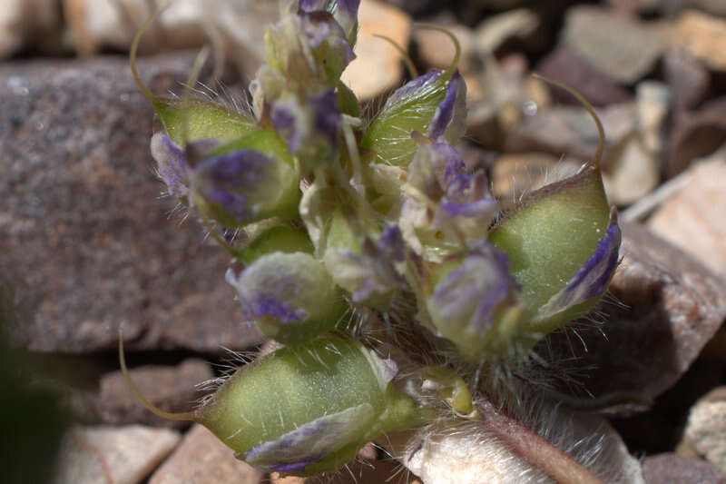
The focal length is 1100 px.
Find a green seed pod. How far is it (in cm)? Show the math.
Pixel: (305, 408)
Opposite edges: (152, 410), (408, 397)
Span in the image = √((408 - 152)² + (410 - 397)²) = 256 px
Real span ≈ 1.1 cm
Distance from the camera = focal length · real span / span in the image = 1100 · 1.1 / 256 = 4.7 cm
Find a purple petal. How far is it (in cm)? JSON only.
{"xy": [311, 440], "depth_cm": 4.6}
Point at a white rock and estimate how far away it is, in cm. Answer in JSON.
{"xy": [112, 454], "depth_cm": 6.4}
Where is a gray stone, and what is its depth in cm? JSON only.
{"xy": [154, 390], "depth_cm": 6.7}
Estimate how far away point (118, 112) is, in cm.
7.0
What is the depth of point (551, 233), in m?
0.048
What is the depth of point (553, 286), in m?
0.047
